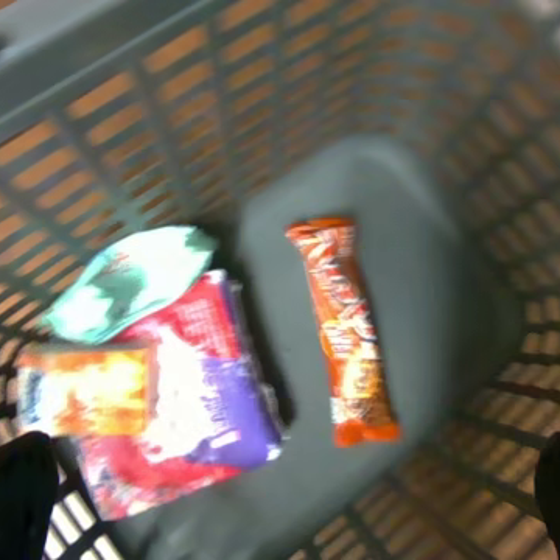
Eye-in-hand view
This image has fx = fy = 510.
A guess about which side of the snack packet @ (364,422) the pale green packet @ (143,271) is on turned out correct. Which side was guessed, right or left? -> left
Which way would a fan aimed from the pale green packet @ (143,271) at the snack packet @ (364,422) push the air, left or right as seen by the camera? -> right
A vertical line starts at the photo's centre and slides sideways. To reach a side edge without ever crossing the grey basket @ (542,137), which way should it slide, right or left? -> left
